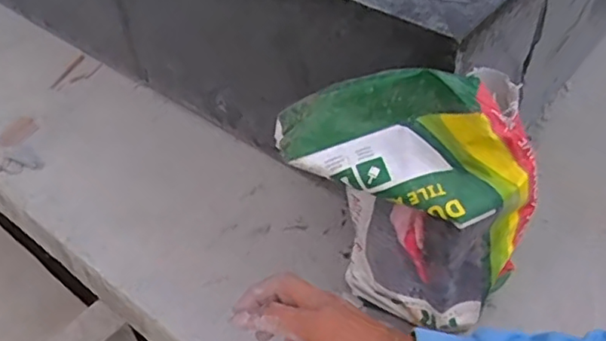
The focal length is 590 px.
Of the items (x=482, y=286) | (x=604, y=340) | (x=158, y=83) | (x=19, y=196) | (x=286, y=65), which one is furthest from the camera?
(x=158, y=83)

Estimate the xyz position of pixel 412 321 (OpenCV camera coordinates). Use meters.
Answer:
(0.177, 0.243, 0.953)

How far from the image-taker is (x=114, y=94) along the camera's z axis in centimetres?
151.7

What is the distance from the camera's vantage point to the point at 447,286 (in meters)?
0.847

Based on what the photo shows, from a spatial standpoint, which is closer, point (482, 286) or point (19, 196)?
point (482, 286)

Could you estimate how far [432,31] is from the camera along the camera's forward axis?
79.1 centimetres

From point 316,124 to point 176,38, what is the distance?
21.85 inches

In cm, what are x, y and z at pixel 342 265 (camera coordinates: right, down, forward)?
(7.1, 17.1, 106.6)

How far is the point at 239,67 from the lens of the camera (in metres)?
1.157

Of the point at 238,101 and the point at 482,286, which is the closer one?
the point at 482,286

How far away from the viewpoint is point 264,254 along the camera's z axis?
1090 millimetres

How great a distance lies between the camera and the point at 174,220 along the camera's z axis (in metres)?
1.174

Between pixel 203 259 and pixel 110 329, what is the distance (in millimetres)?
557

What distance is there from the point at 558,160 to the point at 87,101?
1.138 metres

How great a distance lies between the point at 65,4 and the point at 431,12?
1.123m

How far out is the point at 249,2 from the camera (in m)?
1.018

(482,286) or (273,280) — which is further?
(482,286)

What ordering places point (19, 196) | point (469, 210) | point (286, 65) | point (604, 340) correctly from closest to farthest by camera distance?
point (604, 340)
point (469, 210)
point (286, 65)
point (19, 196)

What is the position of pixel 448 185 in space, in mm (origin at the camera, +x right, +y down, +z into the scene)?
(194, 20, 783)

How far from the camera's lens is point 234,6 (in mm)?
1055

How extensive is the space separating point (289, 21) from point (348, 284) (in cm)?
45.6

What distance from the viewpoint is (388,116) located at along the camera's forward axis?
819 mm

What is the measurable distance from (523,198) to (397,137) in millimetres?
185
